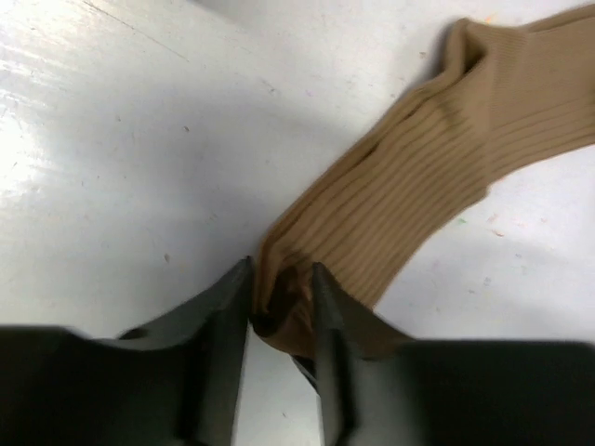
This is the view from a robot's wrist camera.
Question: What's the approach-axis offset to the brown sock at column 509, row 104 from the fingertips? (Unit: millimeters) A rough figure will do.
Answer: 95 mm more.

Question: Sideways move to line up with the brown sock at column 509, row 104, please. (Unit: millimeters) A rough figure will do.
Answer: 120 mm right, more or less.

